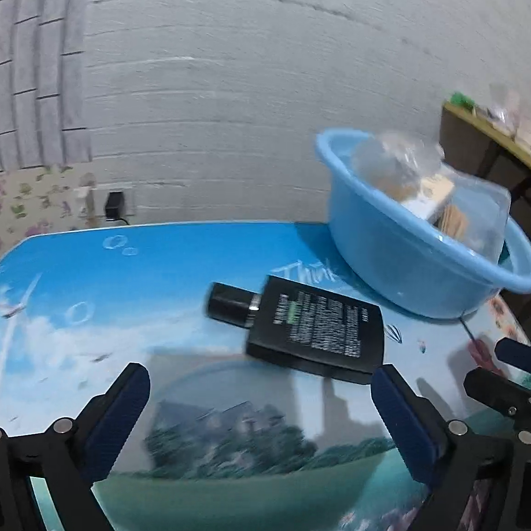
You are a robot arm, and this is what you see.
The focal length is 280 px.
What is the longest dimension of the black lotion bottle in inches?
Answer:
4.6
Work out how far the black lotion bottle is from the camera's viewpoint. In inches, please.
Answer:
6.7
